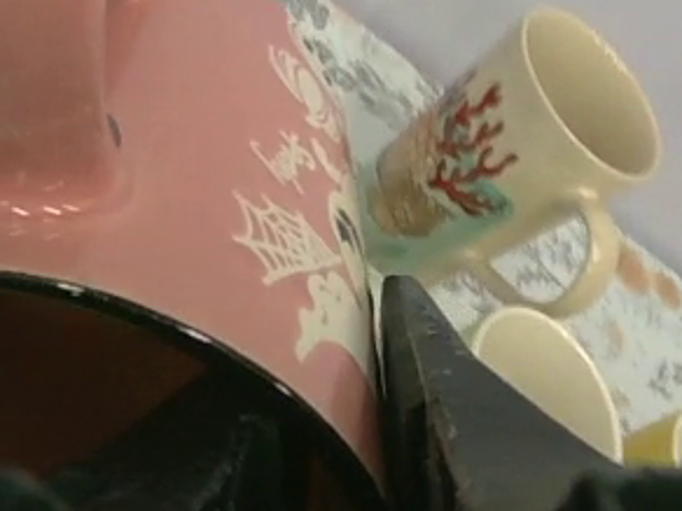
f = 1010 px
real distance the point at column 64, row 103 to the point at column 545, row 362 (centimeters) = 35.5
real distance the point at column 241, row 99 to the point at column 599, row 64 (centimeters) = 39.4
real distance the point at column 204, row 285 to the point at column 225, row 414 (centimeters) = 1.2
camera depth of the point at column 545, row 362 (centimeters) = 41.8
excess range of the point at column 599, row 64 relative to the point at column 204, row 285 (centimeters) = 39.0
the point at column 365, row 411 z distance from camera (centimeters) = 10.2
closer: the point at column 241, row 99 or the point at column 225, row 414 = point at column 225, row 414
